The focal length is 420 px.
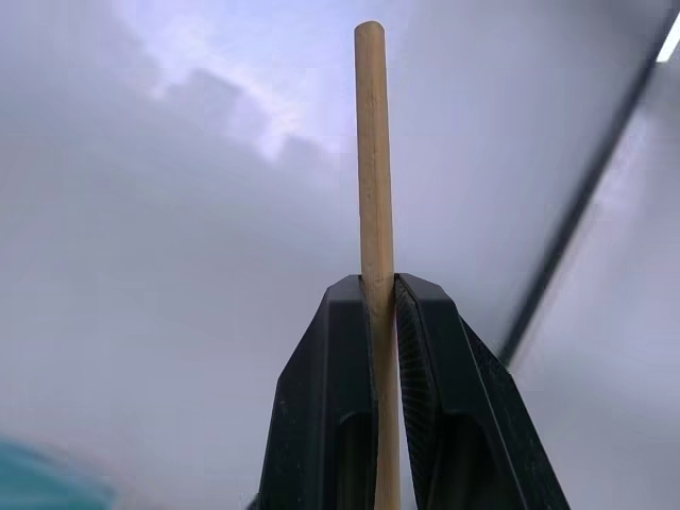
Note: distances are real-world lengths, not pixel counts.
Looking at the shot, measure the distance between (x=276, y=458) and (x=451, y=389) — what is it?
0.090 ft

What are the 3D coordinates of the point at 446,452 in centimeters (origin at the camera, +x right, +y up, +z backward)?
(1.6, -2.9, -6.3)

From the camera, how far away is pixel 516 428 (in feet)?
0.198

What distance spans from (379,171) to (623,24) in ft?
3.171

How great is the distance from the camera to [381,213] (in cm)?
9.9

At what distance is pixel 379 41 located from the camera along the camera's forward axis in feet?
0.344

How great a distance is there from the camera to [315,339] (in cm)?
7.2

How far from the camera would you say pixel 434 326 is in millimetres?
73

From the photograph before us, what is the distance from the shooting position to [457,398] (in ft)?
0.205

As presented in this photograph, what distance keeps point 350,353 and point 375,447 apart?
1.4cm

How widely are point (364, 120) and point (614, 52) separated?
93.3 cm

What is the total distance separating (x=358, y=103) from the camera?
0.105m

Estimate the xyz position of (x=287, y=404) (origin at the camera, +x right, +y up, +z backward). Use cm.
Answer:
(-0.8, -2.2, -6.3)

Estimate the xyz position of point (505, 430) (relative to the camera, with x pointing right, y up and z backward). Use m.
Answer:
(0.024, -0.025, -0.060)

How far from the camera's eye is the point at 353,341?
0.227ft

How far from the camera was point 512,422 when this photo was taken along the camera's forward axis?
0.200 feet
